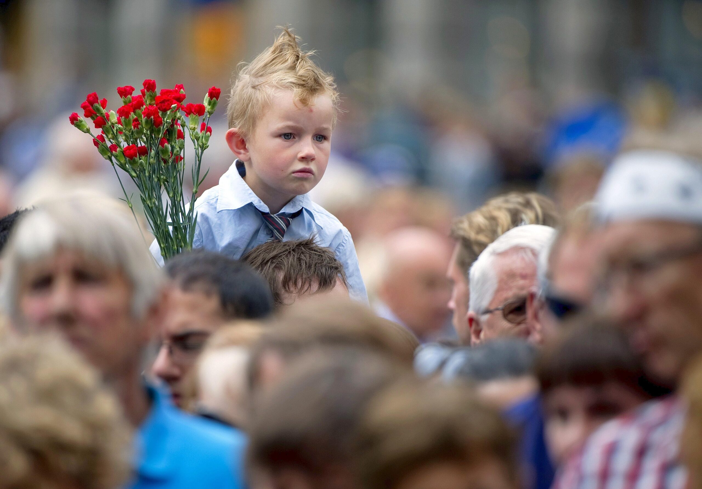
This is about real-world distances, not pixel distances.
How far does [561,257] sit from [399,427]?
1964 mm

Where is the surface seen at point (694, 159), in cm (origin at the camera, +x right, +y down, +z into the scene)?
(77, -19, 469)

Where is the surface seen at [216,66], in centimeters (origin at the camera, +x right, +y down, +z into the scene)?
(-312, -411, 4847)

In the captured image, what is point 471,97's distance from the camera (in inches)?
1610

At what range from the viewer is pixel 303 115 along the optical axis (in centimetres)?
843

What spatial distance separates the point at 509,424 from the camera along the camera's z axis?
13.8 feet

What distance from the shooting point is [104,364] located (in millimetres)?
5152

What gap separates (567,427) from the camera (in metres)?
4.77

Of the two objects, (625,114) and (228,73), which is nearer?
(625,114)

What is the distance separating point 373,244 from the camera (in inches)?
612

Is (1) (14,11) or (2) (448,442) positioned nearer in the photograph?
(2) (448,442)

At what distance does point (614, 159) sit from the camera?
5492 mm

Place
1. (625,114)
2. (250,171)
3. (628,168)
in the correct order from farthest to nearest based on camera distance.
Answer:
1. (625,114)
2. (250,171)
3. (628,168)

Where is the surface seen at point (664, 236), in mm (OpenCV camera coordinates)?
(683, -18, 4566)

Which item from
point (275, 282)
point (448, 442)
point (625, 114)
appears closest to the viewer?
point (448, 442)

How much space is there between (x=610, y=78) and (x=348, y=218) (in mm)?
20090

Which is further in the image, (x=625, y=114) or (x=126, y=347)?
(x=625, y=114)

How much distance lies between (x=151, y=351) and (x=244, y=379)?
1.15m

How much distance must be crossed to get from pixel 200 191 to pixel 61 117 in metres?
14.5

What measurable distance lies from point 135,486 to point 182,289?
4.82 ft

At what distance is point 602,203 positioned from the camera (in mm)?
4934

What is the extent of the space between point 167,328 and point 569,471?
1.85 meters

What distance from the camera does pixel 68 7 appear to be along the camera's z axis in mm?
59062
